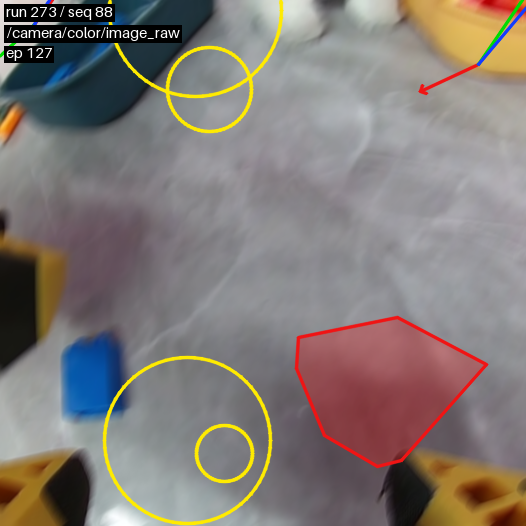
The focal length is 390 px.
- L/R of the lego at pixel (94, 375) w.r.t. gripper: Left
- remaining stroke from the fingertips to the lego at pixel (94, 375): 9cm
